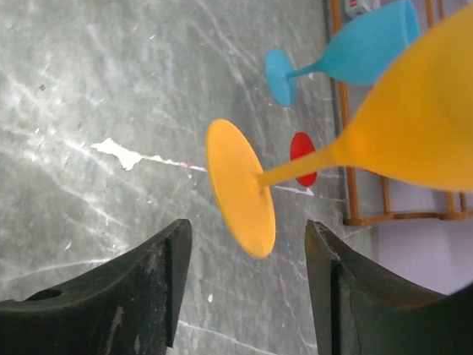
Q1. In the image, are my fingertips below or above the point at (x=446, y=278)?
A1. above

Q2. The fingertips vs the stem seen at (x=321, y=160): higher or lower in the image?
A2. lower

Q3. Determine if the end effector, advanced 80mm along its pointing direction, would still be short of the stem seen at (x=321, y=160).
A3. no

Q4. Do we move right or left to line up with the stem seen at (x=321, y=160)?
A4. right

